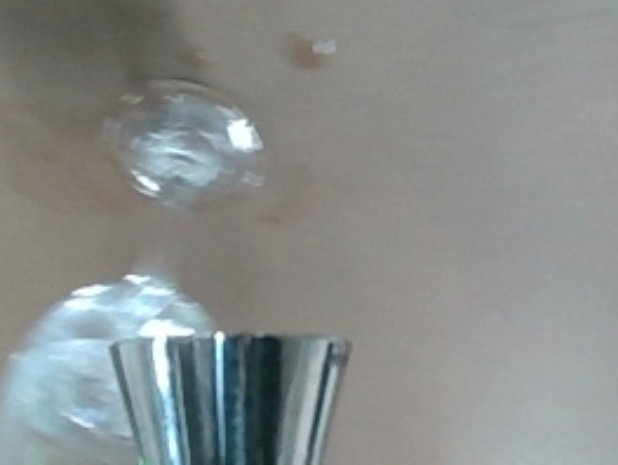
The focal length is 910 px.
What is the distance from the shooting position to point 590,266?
17.29 inches

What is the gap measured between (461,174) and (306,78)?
0.082 metres

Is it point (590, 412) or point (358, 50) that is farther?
point (590, 412)

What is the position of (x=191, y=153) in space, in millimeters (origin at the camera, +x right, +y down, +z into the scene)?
(-52, -34, 408)

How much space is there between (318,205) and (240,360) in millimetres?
293

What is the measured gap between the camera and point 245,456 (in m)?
0.133

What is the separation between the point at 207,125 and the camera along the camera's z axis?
0.398m

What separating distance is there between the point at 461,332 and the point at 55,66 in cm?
24.2

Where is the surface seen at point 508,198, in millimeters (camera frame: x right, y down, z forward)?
(89, -14, 414)

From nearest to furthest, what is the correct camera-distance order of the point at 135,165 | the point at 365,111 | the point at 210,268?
1. the point at 365,111
2. the point at 135,165
3. the point at 210,268

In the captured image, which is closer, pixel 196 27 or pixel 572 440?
pixel 196 27

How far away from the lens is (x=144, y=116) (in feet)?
1.300

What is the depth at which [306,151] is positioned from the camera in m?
0.403

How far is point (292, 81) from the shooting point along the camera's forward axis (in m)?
0.379

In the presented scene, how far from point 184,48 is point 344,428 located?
0.274m

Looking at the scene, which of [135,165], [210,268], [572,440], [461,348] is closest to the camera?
[135,165]

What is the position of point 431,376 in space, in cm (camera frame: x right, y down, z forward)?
(6.8, 8.2, 50.8)

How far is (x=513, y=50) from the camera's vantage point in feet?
1.184

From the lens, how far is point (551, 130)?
38.6cm

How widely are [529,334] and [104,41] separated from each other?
10.18 inches

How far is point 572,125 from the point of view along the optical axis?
0.383m

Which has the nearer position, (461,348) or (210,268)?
(210,268)

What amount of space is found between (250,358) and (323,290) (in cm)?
33.1
